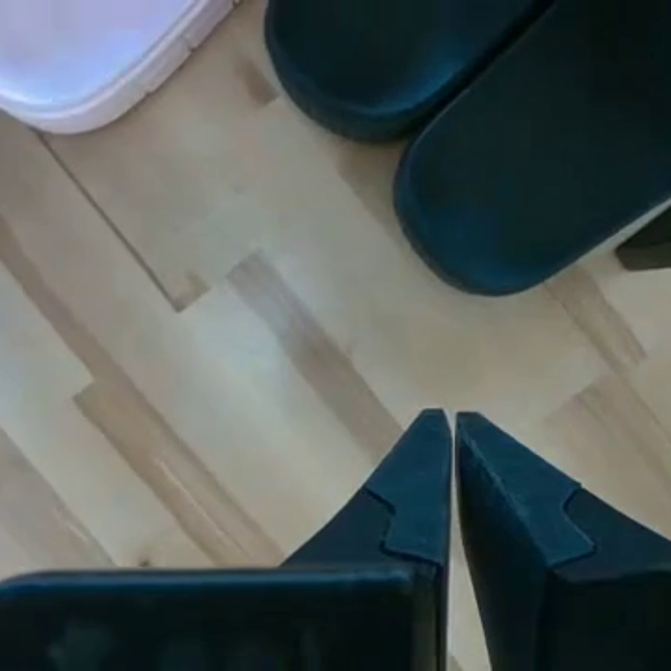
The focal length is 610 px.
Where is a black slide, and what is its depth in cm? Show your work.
Position in the image: (636, 86)
Edge pixels: (516, 41), (635, 219)
Span in the image = sqrt((635 - 516)**2 + (219 - 41)**2) = 214 px
Actual span ~ 8.0 cm
Depth = focal length * actual span / span in the image = 610 * 8.0 / 214 = 22.8 cm
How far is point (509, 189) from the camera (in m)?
0.229
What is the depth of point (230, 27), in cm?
24.2
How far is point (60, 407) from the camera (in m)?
0.248
